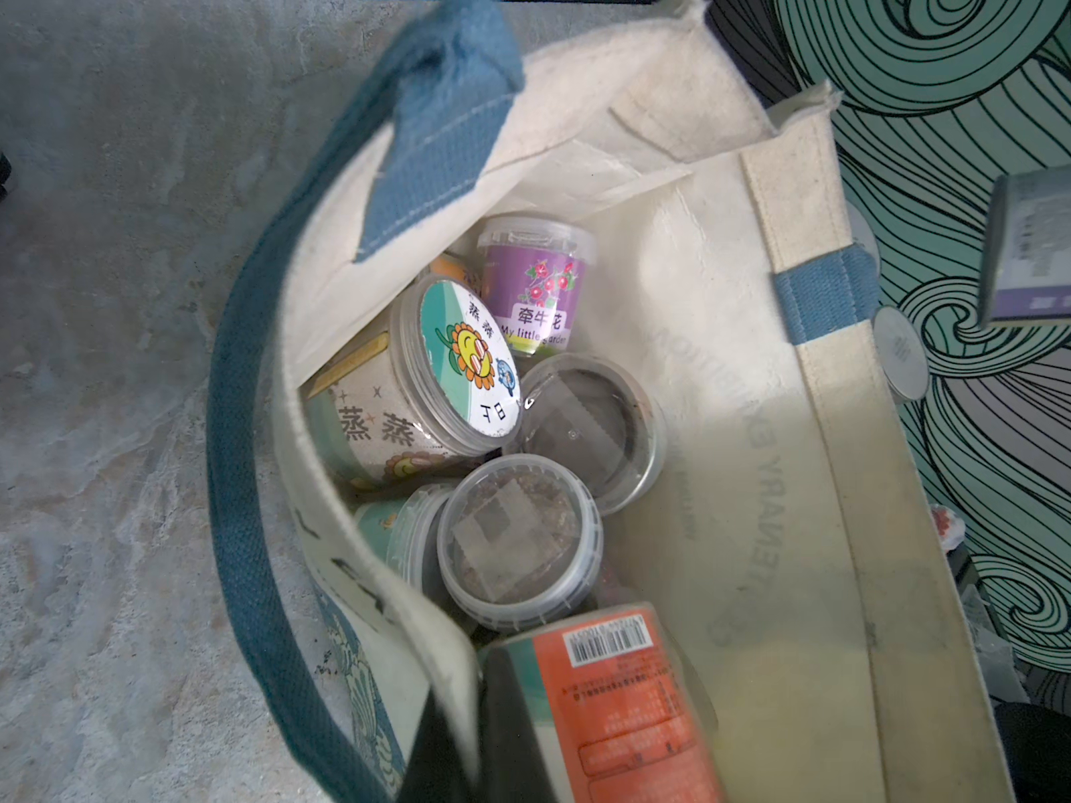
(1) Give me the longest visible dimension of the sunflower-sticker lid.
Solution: End to end, the sunflower-sticker lid spans about 3.0 inches.
